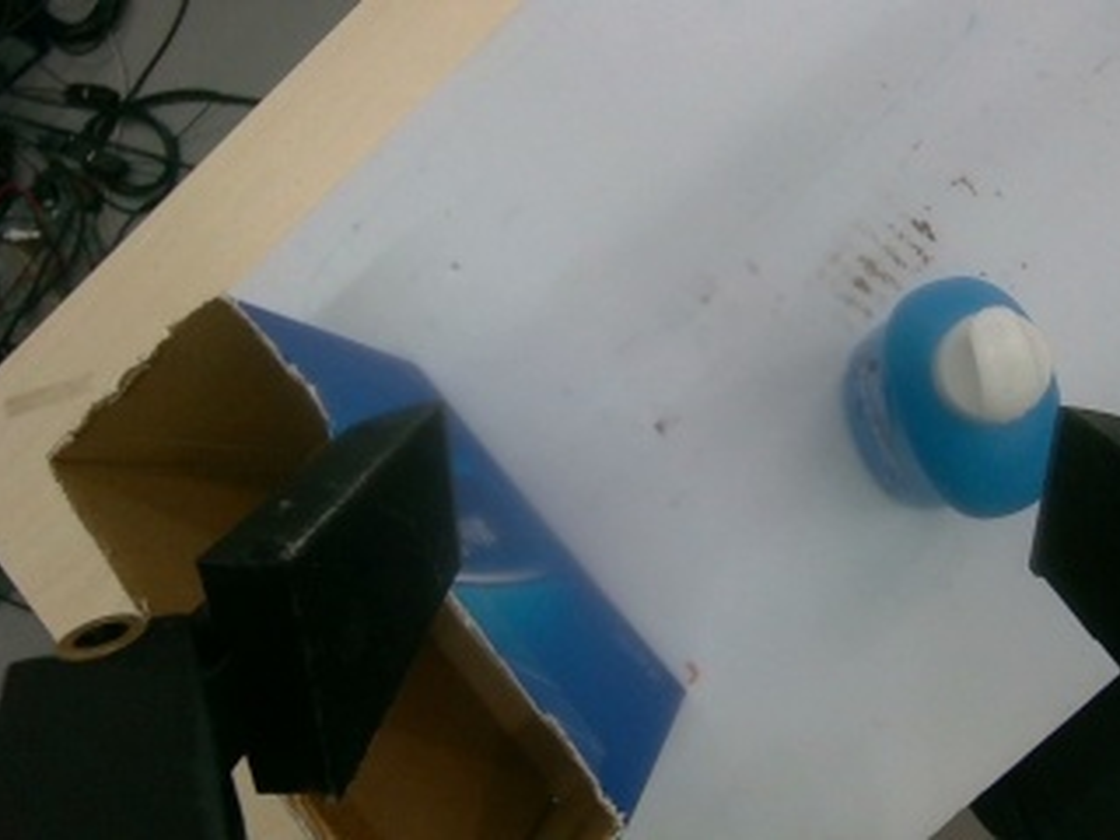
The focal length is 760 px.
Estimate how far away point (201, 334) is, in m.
0.296
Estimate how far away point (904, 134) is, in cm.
41.9
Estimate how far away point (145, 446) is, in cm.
32.8
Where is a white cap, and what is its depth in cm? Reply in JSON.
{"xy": [995, 358], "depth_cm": 21.6}
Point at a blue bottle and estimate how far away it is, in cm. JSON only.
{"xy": [953, 390], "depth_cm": 22.6}
